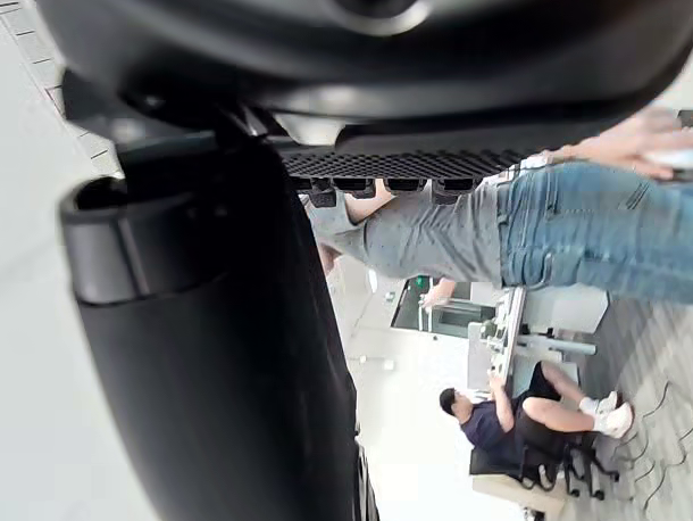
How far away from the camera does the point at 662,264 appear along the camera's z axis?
2.082 feet

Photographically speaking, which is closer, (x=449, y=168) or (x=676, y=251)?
(x=449, y=168)

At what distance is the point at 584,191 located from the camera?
680 mm

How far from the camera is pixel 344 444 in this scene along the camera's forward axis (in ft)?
0.26

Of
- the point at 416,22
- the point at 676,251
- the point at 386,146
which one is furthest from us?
the point at 676,251

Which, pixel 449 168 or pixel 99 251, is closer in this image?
pixel 99 251

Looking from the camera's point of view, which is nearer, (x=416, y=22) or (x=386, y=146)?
(x=416, y=22)

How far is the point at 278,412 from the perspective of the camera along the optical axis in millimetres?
62

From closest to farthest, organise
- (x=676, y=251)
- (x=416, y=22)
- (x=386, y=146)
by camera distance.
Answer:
(x=416, y=22) → (x=386, y=146) → (x=676, y=251)

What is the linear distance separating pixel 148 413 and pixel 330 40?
66 mm

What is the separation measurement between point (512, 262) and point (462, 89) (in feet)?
2.59

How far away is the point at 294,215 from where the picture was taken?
66 millimetres

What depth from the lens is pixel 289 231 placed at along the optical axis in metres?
0.06

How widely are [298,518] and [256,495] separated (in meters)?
0.01

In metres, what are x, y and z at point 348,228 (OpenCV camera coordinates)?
(0.004, -0.079, 0.869)

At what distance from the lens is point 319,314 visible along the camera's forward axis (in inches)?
2.84

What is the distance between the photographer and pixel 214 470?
0.06 m

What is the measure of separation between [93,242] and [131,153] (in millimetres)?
15

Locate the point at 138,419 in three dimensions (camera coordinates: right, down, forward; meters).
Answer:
(-0.037, 0.029, 0.062)

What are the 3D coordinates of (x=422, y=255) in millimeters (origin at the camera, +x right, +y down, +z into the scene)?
(183, -10, 831)

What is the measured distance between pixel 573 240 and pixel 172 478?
2.624 feet

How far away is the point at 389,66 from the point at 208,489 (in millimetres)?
77

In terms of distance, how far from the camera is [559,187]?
2.297ft
